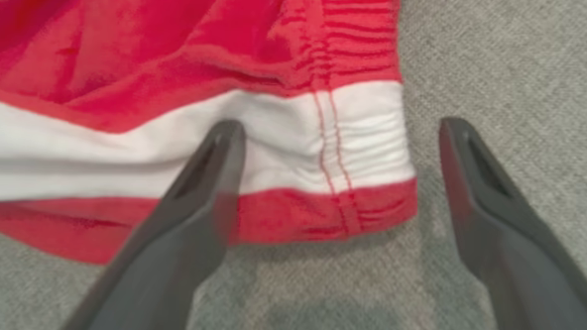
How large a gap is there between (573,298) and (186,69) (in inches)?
3.41

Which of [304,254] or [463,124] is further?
[304,254]

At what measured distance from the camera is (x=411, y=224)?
12.4cm

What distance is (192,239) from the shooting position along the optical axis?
0.268 ft

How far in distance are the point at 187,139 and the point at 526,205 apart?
7.1 cm

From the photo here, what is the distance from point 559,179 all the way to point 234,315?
0.289 feet

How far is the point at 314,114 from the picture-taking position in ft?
0.329

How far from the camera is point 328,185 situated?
105 mm

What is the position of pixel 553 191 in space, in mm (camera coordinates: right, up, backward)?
(66, -7, -123)

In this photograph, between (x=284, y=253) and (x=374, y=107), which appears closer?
(x=374, y=107)

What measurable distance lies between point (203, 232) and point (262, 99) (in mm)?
33

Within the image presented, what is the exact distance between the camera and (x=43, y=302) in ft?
0.431

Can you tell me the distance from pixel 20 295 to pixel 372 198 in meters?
0.094

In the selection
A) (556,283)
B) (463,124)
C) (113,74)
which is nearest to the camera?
(556,283)

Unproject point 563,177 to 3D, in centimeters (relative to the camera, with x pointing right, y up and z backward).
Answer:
(6.9, -0.4, -12.3)

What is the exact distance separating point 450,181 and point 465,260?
0.57 inches

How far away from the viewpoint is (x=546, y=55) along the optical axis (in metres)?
0.131

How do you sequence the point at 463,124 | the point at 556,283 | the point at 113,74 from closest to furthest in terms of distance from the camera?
the point at 556,283 < the point at 463,124 < the point at 113,74

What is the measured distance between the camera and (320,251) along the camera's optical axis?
125 millimetres

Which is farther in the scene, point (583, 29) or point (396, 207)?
point (583, 29)

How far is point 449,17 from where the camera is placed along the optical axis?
0.136 m

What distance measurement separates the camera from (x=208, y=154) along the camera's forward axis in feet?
0.314

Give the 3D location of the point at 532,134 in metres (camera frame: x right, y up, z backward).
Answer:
(0.063, 0.008, -0.126)
